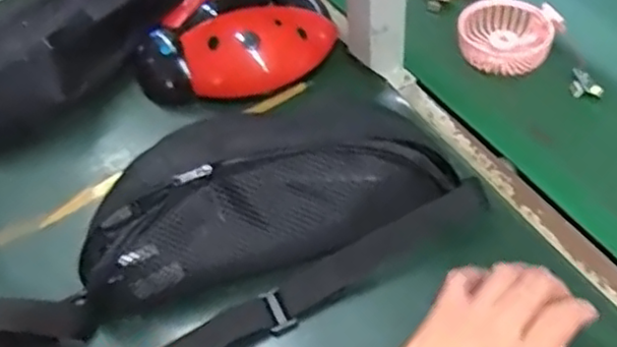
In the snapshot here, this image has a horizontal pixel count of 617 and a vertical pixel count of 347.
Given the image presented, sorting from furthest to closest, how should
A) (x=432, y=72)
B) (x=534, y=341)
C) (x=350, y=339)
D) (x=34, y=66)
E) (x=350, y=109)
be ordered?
1. (x=432, y=72)
2. (x=34, y=66)
3. (x=350, y=109)
4. (x=350, y=339)
5. (x=534, y=341)

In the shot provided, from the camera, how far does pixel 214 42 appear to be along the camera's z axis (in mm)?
618

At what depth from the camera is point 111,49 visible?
0.648 m

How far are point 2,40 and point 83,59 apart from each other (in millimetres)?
67

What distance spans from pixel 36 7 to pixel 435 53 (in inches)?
15.65

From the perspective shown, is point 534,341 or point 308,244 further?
point 308,244

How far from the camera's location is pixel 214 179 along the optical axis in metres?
0.483

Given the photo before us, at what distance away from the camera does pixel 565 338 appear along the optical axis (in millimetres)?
386

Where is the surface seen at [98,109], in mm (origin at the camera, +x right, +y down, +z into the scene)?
(-188, -58, 627)

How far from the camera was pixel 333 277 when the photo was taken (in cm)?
48.9

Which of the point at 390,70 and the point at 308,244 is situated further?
the point at 390,70

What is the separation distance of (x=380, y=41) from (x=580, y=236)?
240 millimetres

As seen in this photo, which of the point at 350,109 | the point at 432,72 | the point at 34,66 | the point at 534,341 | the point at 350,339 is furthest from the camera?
the point at 432,72

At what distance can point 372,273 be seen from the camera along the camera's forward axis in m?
0.489

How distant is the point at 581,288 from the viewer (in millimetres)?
465

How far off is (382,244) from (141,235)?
0.558 feet

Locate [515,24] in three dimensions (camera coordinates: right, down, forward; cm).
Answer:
(20.7, -14.8, 65.5)

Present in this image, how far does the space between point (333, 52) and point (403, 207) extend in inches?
8.23

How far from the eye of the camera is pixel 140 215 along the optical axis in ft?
1.592

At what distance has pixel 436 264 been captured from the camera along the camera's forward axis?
0.484m

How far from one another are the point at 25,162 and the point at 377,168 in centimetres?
32.3

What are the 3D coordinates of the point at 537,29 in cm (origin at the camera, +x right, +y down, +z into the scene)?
(22.5, -14.2, 64.2)

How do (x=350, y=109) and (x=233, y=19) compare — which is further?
(x=233, y=19)
